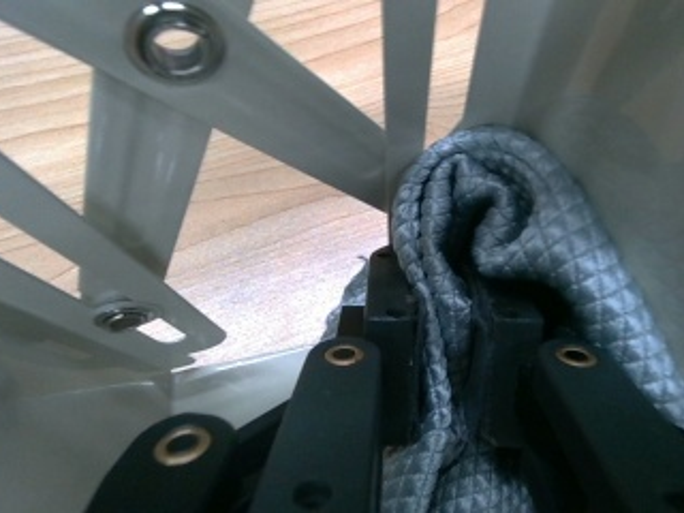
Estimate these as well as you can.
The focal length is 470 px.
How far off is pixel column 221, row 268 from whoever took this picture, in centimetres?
Around 14.8cm.
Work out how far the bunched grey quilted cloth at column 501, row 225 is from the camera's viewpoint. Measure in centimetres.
Around 8.6cm.
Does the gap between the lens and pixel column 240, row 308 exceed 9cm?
Yes.
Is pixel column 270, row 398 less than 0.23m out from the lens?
Yes.
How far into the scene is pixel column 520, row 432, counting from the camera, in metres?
Around 0.075m.
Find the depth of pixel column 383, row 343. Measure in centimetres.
Around 7.6cm.
